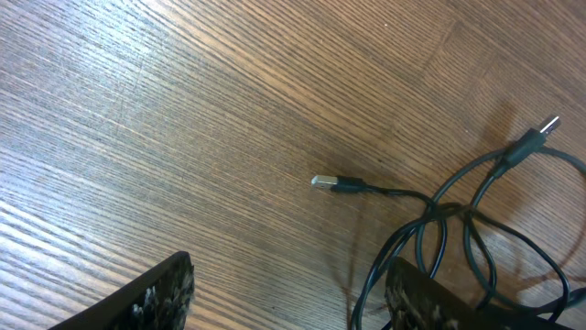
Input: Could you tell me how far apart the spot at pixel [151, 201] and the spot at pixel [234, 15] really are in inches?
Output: 4.5
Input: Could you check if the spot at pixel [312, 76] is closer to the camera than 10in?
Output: yes
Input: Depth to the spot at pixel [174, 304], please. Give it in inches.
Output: 3.2
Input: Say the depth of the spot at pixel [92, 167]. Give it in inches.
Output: 6.3
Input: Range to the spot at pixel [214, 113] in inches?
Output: 6.6
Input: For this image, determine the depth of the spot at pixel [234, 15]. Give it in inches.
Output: 6.3
